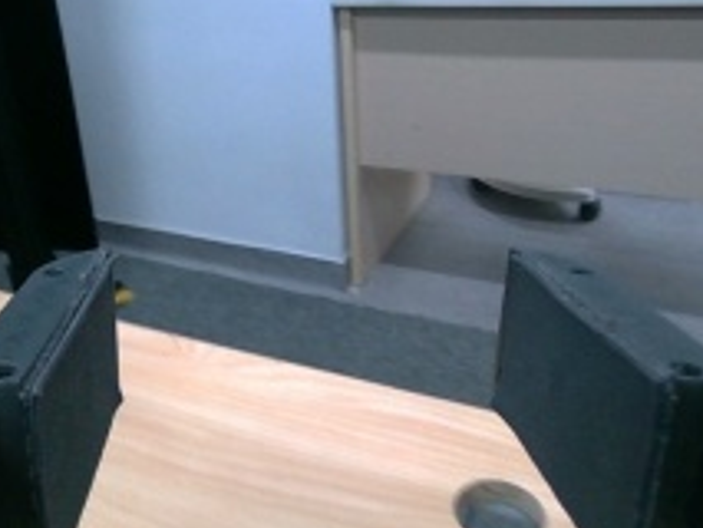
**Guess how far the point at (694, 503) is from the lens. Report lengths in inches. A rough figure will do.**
About 3 inches.

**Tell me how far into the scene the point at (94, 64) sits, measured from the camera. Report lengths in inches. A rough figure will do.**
The camera is 68 inches from the point at (94, 64).

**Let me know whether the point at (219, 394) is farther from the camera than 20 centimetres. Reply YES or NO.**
YES

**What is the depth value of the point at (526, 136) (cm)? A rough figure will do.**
146 centimetres.

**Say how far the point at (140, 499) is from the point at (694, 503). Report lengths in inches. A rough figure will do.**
It comes to 16 inches.

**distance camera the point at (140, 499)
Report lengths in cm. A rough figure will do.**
The point at (140, 499) sits about 43 centimetres away.

